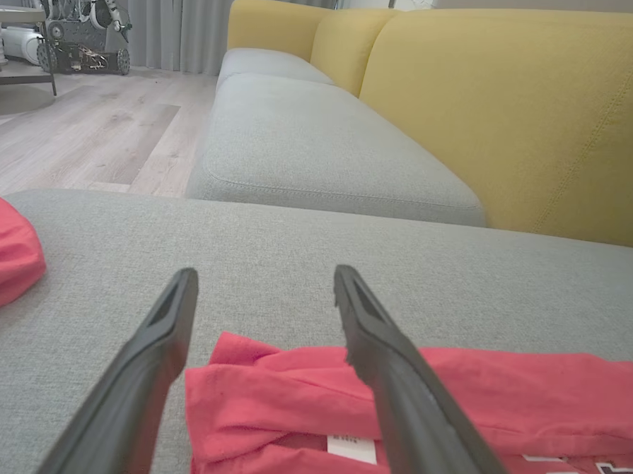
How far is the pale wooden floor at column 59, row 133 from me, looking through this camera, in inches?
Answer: approximately 55.5 inches
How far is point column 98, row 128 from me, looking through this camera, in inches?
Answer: approximately 61.1 inches
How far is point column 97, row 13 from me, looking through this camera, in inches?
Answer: approximately 99.8 inches
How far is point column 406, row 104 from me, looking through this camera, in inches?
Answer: approximately 44.8 inches
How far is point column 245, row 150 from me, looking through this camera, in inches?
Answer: approximately 25.0 inches
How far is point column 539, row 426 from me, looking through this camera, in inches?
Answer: approximately 8.6 inches
